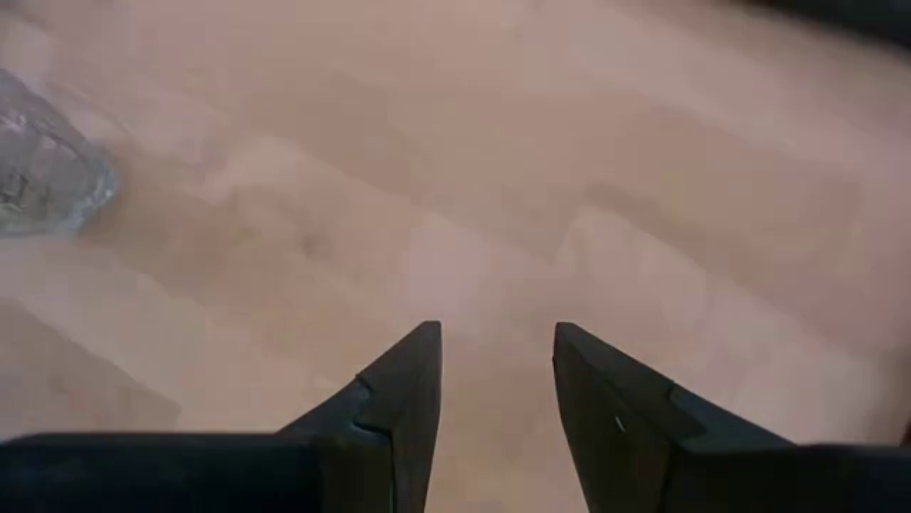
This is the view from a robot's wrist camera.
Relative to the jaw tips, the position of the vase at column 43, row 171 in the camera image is higher.
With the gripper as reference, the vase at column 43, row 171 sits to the left.
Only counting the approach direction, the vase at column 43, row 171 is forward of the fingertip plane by 10.6 centimeters.
